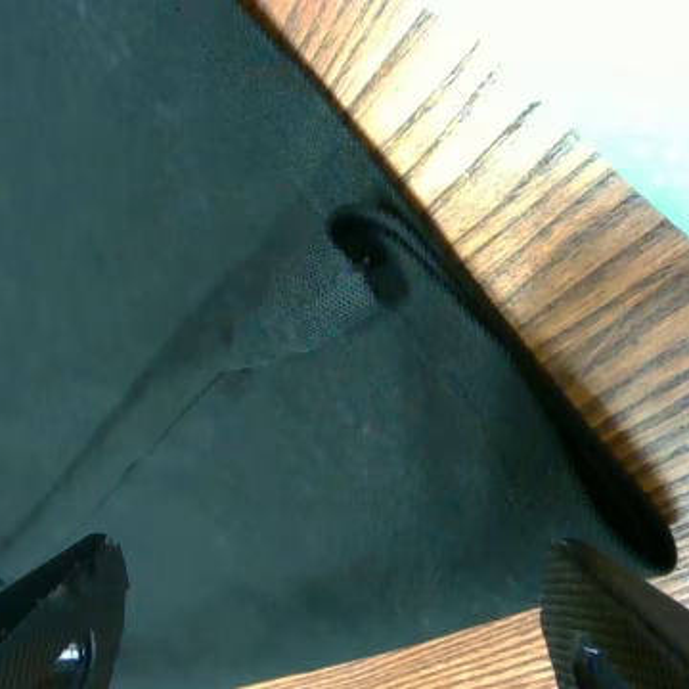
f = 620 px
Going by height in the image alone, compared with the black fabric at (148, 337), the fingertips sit lower.
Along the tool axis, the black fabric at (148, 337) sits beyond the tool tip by 120 millimeters.
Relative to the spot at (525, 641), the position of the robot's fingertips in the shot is higher.
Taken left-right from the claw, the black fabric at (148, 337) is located 63 millimeters left.
